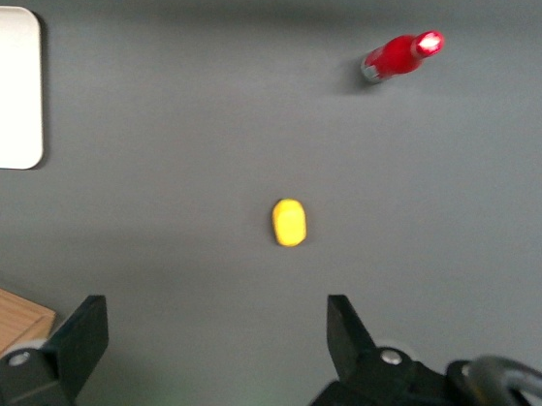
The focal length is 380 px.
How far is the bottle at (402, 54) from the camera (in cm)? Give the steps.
Physical size ~ 4.7 cm
Edges: (394, 39), (411, 71)
Size in the image = sqrt((411 - 394)**2 + (71 - 39)**2) = 36 px
Distance from the camera = focal length * physical size / size in the image = 380 * 4.7 / 36 = 49.6 cm
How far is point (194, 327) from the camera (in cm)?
67.4
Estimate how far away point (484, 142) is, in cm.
62.1
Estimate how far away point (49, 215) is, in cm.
65.2
